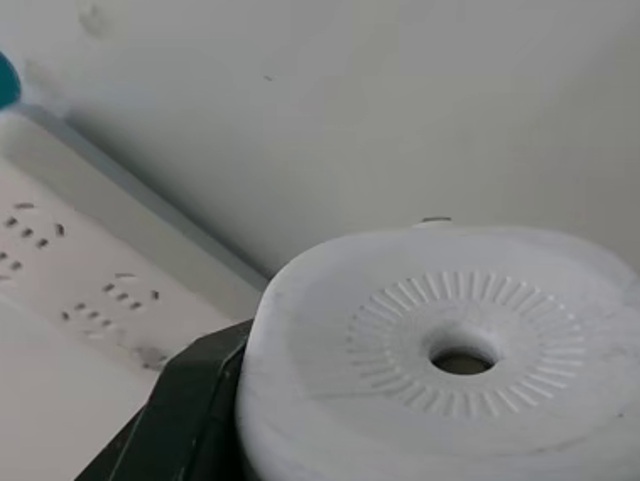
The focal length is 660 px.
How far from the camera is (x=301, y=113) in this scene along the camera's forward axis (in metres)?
0.245

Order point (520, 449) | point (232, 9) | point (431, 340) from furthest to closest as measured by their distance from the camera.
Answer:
1. point (232, 9)
2. point (431, 340)
3. point (520, 449)

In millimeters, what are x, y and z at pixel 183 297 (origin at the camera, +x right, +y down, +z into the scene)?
(-57, 25, 285)

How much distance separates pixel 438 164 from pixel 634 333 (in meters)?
0.166

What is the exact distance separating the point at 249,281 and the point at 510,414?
0.229m

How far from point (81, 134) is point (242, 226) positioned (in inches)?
2.93

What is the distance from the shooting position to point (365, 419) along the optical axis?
0.067m

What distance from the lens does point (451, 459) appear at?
0.062 m

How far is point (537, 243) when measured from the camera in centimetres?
9.6

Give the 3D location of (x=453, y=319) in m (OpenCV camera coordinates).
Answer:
(0.018, 0.011, 0.086)

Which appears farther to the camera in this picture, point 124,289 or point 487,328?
point 124,289

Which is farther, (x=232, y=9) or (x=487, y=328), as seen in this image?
(x=232, y=9)

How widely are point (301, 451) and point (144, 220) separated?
22.1 cm

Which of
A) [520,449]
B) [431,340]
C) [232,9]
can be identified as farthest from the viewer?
[232,9]

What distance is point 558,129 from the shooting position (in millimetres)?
215

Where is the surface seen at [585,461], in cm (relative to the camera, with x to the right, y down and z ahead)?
(2.6, 2.2, 6.0)

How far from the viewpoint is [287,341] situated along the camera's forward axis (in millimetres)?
79

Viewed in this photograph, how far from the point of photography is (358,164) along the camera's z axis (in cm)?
25.0

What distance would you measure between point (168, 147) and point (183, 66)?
0.040 meters

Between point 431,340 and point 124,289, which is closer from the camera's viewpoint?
point 431,340

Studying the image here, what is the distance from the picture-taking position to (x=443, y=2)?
0.202m

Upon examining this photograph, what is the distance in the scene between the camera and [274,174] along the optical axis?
0.270 metres
